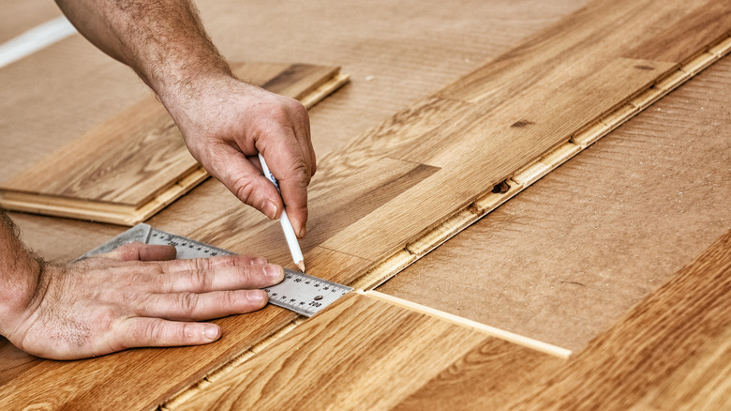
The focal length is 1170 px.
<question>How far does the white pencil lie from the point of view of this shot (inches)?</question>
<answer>approximately 39.7 in</answer>
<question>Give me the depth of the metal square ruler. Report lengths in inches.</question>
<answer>approximately 38.8 in</answer>
